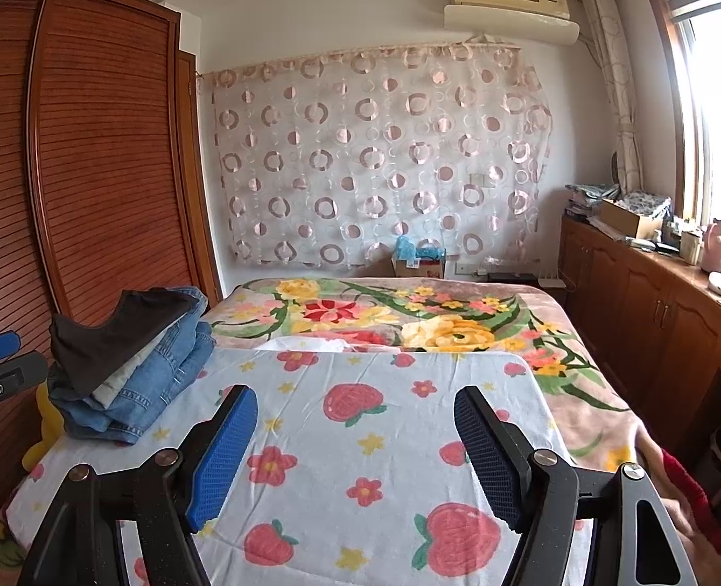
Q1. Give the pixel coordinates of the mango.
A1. mango not visible

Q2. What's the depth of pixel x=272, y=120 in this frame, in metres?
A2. 1.94 m

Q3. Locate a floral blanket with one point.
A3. x=400, y=314

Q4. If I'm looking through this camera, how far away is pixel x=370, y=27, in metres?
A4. 1.64 m

